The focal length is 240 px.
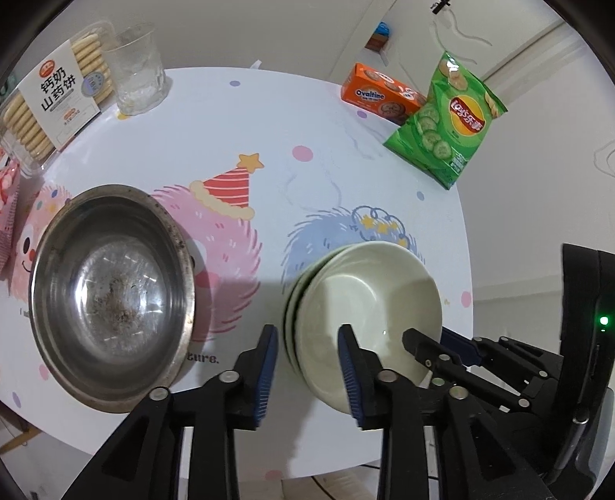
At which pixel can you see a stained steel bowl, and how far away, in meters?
(113, 304), 0.169 meters

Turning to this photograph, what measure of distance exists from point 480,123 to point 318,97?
0.242 meters

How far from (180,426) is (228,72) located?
401 mm

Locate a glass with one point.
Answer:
(138,75)

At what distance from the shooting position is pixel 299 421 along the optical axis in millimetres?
195

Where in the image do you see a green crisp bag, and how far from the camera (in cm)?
[447, 125], 25.2 cm

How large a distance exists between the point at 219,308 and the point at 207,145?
179 mm

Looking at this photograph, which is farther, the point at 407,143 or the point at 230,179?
the point at 407,143

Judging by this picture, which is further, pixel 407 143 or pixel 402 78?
pixel 402 78

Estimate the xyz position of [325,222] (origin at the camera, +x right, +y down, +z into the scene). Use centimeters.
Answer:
(1.9, -3.0, 25.3)

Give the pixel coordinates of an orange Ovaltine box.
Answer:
[379,94]

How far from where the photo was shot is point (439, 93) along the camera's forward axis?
235 mm

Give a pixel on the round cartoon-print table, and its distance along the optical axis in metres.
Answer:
(237, 125), 0.253 metres

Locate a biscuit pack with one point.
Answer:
(54, 102)

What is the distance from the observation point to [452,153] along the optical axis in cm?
27.2

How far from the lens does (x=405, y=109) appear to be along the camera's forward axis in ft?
0.985

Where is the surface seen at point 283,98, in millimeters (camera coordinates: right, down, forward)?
(-33, -212, 284)

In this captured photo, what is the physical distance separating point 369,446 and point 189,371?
0.727 feet

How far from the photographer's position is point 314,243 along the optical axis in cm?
24.4

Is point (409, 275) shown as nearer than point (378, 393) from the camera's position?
No

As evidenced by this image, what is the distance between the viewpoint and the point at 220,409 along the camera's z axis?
5.7cm

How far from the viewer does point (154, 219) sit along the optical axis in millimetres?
155

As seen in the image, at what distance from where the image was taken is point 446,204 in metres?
0.323
